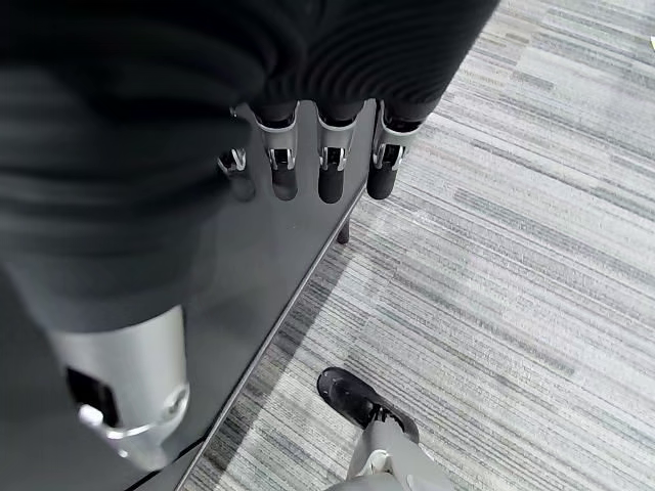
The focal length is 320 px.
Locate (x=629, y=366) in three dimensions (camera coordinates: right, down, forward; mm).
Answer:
(518, 170, 514)

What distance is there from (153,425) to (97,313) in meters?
0.040

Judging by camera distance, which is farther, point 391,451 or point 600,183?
point 600,183

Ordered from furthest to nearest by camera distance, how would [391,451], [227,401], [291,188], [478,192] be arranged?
[478,192] → [227,401] → [391,451] → [291,188]

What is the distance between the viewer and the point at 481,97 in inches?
27.27

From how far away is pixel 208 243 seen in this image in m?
0.183

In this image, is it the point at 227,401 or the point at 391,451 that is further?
the point at 227,401

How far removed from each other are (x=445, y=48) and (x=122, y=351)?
91mm

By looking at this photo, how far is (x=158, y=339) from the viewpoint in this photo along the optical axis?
7.0cm

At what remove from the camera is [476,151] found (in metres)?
0.659

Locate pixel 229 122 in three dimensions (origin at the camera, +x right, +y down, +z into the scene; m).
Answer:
(-0.015, -0.026, 0.061)

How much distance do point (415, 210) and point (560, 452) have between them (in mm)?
464

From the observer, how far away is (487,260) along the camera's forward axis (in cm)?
59.3

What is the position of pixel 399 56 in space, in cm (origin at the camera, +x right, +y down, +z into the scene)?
(1.9, -4.4, 6.9)

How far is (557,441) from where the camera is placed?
0.505m

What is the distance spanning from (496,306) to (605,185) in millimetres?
316

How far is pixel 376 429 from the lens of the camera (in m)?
0.409

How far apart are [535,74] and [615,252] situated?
410mm

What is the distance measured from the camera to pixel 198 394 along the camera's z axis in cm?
27.9

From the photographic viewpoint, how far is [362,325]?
60.1cm

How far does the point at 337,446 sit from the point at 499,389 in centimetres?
28.9

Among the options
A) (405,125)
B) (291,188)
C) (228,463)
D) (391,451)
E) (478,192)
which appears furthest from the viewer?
(478,192)

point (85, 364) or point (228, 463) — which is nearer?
point (85, 364)
